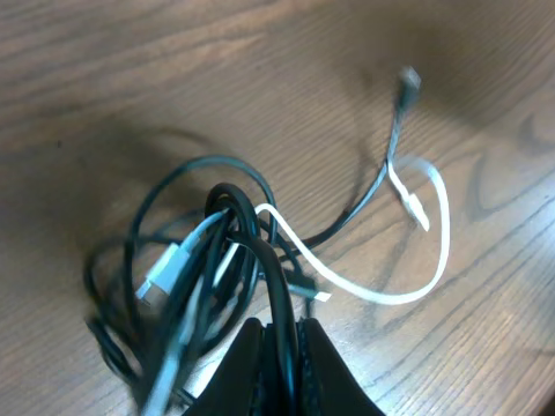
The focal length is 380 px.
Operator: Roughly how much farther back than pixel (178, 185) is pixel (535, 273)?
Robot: 6.8 cm
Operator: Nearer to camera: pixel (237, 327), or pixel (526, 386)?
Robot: Pixel (237, 327)
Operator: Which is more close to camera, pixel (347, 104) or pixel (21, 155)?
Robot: Pixel (21, 155)
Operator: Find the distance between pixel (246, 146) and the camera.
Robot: 27.0 cm
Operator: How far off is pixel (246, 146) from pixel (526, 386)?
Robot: 29.5 cm
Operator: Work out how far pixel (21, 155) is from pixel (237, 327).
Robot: 17.1 cm
